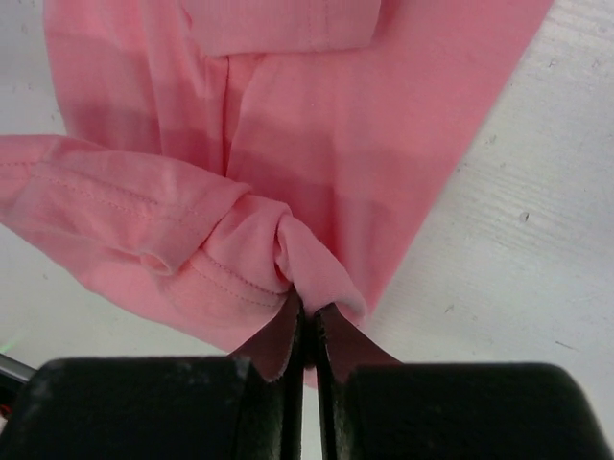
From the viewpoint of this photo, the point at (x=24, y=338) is 0.354 m away.
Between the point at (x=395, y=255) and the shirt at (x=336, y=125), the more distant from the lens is the point at (x=395, y=255).
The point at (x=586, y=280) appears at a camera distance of 0.181 m.
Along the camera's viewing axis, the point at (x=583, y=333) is 0.195 m out.
